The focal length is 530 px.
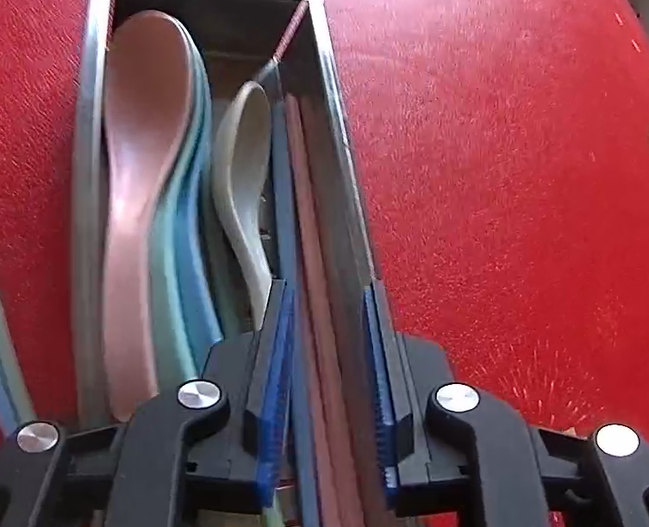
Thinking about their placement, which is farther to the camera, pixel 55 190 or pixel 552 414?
pixel 552 414

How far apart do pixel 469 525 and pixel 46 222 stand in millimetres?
169

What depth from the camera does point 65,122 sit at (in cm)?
18.6

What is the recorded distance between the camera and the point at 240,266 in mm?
177

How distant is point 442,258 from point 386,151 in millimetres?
56

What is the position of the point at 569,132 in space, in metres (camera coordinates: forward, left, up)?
(0.308, -0.158, 0.079)

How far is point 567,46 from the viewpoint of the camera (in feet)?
1.129

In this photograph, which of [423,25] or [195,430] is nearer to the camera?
[195,430]

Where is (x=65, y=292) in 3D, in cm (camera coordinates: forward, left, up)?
(17.0, 9.0, -1.3)

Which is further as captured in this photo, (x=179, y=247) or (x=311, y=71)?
(x=311, y=71)

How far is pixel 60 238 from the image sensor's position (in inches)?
6.86

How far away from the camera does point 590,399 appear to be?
24.6 centimetres

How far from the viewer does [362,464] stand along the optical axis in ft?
0.579

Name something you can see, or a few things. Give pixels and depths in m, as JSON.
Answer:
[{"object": "metal tray", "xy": [343, 138], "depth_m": 0.186}, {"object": "pink chopsticks", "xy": [320, 275], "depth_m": 0.193}, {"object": "red tablecloth", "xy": [501, 121], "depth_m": 0.283}]

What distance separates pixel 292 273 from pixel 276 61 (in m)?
0.102

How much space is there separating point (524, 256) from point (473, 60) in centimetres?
12.3

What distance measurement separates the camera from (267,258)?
19.2 centimetres

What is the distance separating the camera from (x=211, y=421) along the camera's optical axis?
3.09 inches
